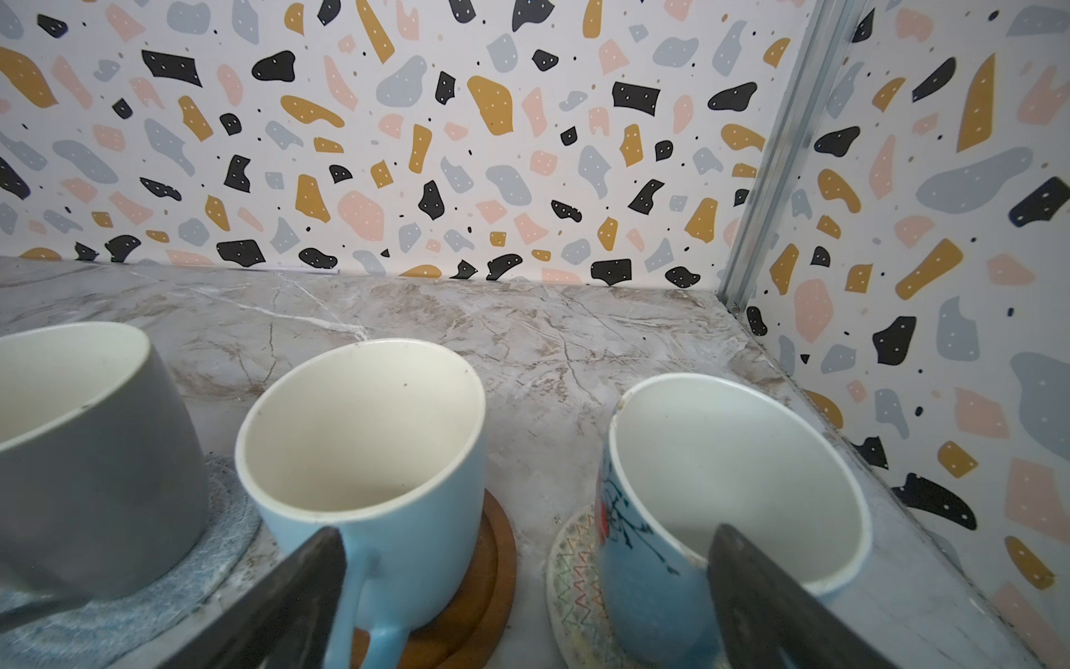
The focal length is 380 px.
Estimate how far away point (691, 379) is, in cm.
15.9
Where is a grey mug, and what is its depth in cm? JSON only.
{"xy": [102, 461], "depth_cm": 14.2}
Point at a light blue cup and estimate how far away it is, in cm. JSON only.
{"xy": [362, 444], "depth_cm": 18.0}
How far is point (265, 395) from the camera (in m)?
0.14
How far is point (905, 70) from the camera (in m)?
0.32
